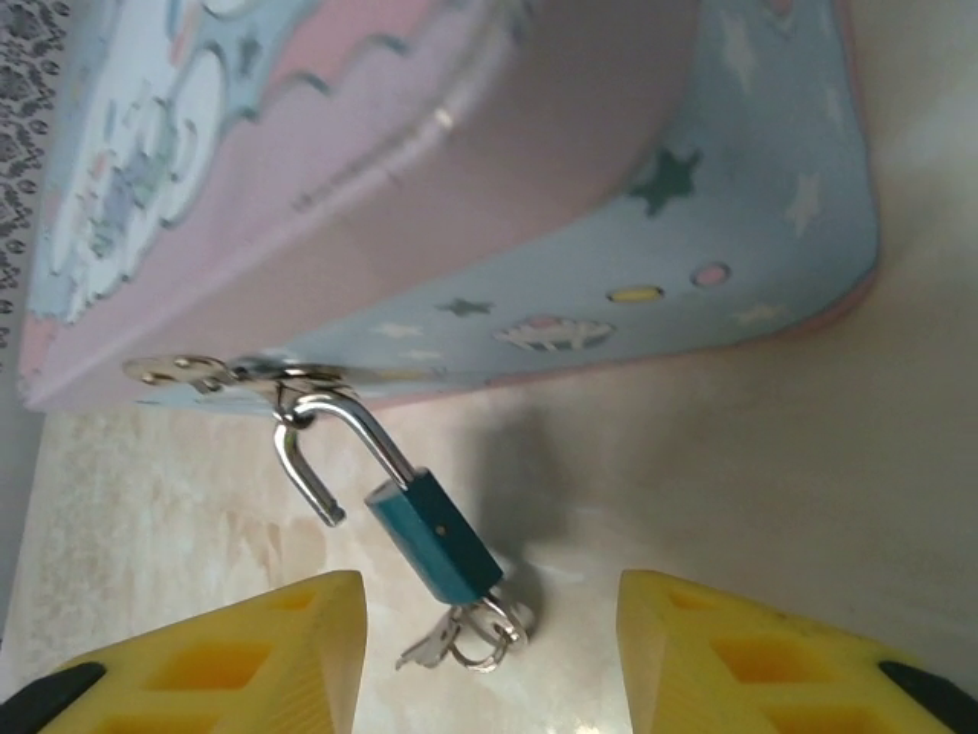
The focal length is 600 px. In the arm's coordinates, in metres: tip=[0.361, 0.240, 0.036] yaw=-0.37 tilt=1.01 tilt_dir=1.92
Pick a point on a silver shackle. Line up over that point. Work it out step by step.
Silver shackle: at (297, 416)
Spot straight below the gripper: (588, 588)
Error right in the picture: about -0.030 m
Error up in the picture: about 0.030 m
Picture right, in the arm's axes = (cos(yaw), sin(yaw)) = (cos(-0.37), sin(-0.37)) = (0.932, -0.362)
Picture up, in the arm's axes = (-sin(yaw), cos(yaw)) = (0.362, 0.932)
Move = error right * picture right + error up * picture up = -0.030 * (0.932, -0.362) + 0.030 * (0.362, 0.932) = (-0.017, 0.039) m
Goal = tip + move = (0.361, 0.240) + (-0.017, 0.039) = (0.344, 0.279) m
Length of the move = sqrt((-0.017)^2 + 0.039^2) = 0.043 m
Lined up to begin with (within 0.02 m)? 0.043 >= 0.02, so no
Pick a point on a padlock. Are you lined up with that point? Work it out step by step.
Padlock: at (422, 520)
Spot straight below the gripper: (588, 588)
Error right in the picture: about -0.018 m
Error up in the picture: about 0.012 m
Picture right, in the arm's axes = (cos(yaw), sin(yaw)) = (cos(-0.37), sin(-0.37)) = (0.932, -0.362)
Picture up, in the arm's axes = (-sin(yaw), cos(yaw)) = (0.362, 0.932)
Move = error right * picture right + error up * picture up = -0.018 * (0.932, -0.362) + 0.012 * (0.362, 0.932) = (-0.012, 0.018) m
Goal = tip + move = (0.361, 0.240) + (-0.012, 0.018) = (0.349, 0.258) m
Length of the move = sqrt((-0.012)^2 + 0.018^2) = 0.022 m
Lined up (within 0.02 m)? 0.022 >= 0.02, so no
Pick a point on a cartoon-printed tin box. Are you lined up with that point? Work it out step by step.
Cartoon-printed tin box: at (300, 123)
Spot straight below the gripper: (588, 588)
Error right in the picture: about 0.031 m (as if seen from straight overhead; perspective puts the point's pixel left of the landing spot)
Error up in the picture: about 0.043 m
Picture right, in the arm's axes = (cos(yaw), sin(yaw)) = (cos(-0.37), sin(-0.37)) = (0.932, -0.362)
Picture up, in the arm's axes = (-sin(yaw), cos(yaw)) = (0.362, 0.932)
Move = error right * picture right + error up * picture up = 0.031 * (0.932, -0.362) + 0.043 * (0.362, 0.932) = (0.044, 0.029) m
Goal = tip + move = (0.361, 0.240) + (0.044, 0.029) = (0.405, 0.269) m
Length of the move = sqrt(0.044^2 + 0.029^2) = 0.053 m
Lined up (within 0.02 m)? 0.053 >= 0.02, so no
